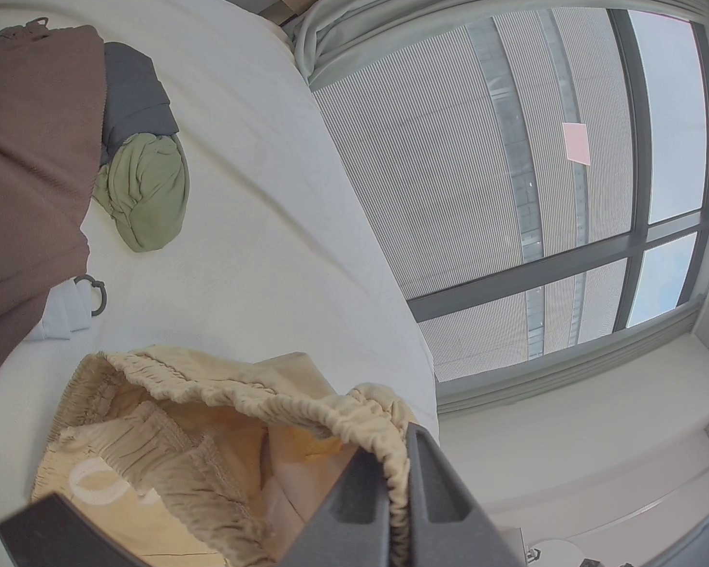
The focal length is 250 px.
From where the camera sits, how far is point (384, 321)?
35.05 inches

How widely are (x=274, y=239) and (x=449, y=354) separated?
60.76 inches

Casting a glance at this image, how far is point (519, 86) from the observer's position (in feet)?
2.63

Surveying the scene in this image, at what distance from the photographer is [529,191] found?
3.517 feet

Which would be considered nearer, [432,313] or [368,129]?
[368,129]

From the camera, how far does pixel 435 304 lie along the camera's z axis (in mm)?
1460

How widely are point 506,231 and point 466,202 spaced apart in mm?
298

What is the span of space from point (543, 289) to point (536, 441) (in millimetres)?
1172

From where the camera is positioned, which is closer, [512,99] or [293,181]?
[293,181]

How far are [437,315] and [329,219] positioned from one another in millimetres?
1001

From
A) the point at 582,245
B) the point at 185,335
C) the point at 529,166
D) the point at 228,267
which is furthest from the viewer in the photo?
the point at 582,245

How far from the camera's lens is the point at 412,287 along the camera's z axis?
1.50m

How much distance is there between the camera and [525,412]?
1.55 meters

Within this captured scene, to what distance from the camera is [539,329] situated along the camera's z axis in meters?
1.44

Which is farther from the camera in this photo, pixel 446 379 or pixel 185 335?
pixel 446 379

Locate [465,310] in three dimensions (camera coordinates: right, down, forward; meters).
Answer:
(0.675, 0.165, 1.427)

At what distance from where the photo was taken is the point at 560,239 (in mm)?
1180

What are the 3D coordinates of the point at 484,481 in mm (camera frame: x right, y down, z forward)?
(887, 1433, 1333)

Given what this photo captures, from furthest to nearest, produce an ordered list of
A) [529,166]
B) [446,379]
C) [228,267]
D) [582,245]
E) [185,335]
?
[446,379]
[582,245]
[529,166]
[228,267]
[185,335]

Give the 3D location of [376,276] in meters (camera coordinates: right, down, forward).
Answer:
(0.087, -0.030, 0.994)

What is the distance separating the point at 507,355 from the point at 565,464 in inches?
37.75

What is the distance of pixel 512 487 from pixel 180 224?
2.18 m

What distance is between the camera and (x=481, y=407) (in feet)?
5.64
